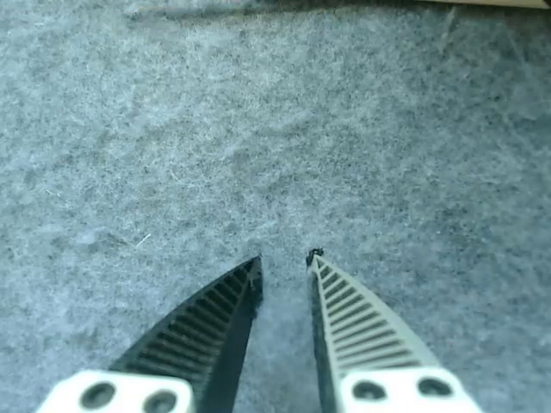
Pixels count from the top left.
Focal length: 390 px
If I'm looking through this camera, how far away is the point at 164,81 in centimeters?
15.1 cm
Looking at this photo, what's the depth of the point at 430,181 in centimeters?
13.1 cm
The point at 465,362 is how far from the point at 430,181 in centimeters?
5.9 cm
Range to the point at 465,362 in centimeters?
12.4 cm
